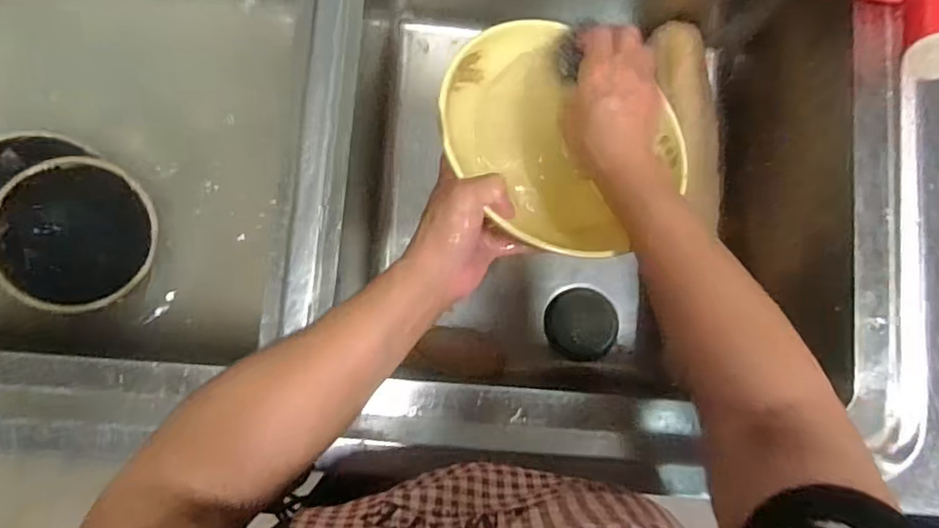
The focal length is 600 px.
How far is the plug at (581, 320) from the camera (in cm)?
67.7
